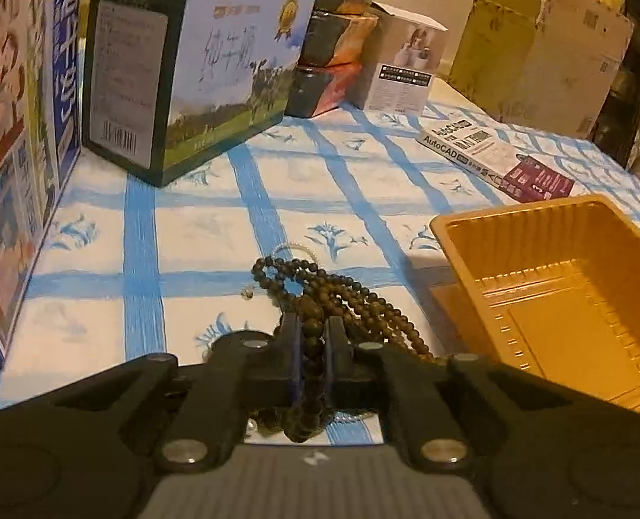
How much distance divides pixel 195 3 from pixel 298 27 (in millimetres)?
225

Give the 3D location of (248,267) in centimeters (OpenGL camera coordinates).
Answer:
(-5.7, -0.7, -35.0)

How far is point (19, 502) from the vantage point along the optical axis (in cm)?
4.3

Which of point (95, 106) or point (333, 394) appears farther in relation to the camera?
point (95, 106)

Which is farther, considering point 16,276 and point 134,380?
point 16,276

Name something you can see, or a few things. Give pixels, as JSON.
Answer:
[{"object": "bead strands", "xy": [357, 310]}]

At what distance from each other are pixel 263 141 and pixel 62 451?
0.51 meters

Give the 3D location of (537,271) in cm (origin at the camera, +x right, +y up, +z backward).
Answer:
(22.5, -1.7, -41.8)

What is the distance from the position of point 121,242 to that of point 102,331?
9.2 centimetres

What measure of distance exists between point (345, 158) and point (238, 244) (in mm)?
241

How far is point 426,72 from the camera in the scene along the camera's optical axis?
0.72 m

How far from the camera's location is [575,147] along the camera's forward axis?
3.236 ft

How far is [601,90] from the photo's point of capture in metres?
0.98

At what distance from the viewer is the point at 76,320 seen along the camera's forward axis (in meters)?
0.26

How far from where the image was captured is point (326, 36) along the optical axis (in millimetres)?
559

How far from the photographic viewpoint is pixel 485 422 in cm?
7.4

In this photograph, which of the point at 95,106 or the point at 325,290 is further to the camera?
the point at 95,106

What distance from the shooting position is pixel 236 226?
0.39 meters
